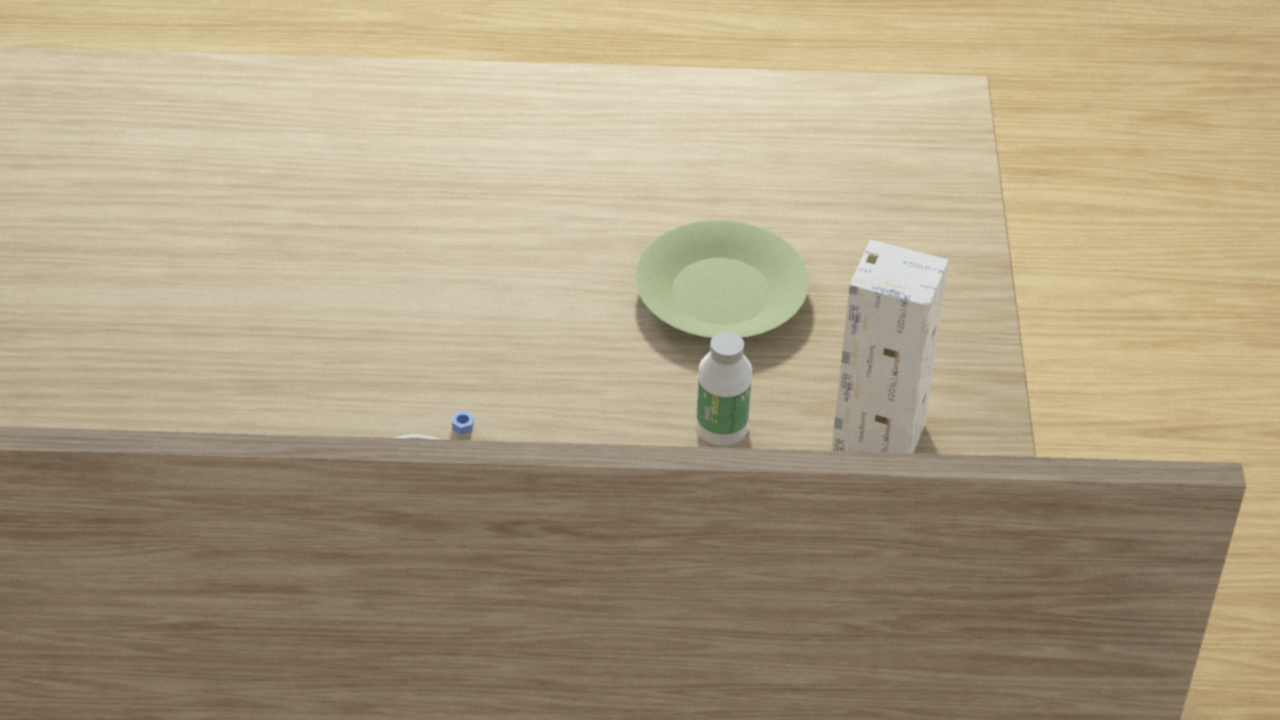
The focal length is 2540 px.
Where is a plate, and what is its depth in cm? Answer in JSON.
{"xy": [722, 278], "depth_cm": 251.6}
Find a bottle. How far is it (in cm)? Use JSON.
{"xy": [724, 391], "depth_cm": 230.9}
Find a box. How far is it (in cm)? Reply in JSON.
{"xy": [888, 350], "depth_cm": 224.7}
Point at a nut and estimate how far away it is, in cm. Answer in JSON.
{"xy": [462, 418], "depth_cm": 237.1}
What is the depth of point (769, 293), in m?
2.502
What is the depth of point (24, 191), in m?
2.591
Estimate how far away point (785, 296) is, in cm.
248.8
